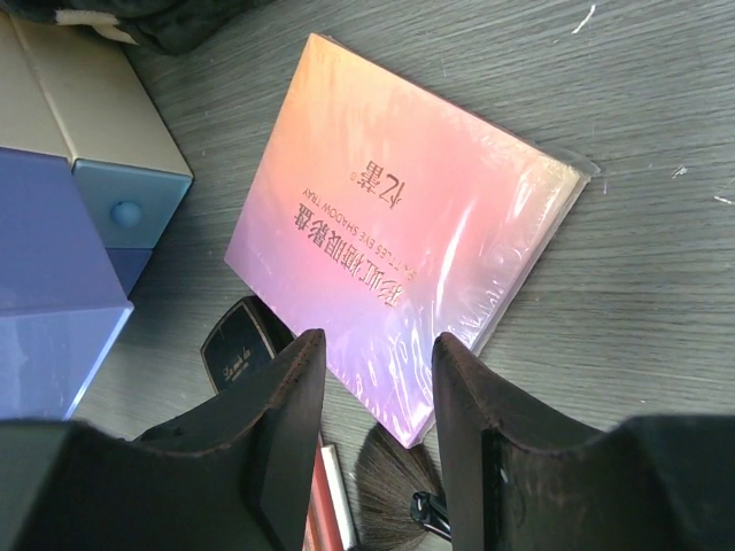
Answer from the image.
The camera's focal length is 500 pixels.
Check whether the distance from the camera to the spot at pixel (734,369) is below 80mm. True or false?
false
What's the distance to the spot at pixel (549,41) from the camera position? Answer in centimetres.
20.3cm
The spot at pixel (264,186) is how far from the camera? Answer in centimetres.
29.8cm
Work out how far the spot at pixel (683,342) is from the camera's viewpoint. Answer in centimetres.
17.4cm
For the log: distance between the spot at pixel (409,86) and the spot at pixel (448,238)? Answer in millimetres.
75mm
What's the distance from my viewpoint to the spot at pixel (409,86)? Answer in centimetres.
23.4cm
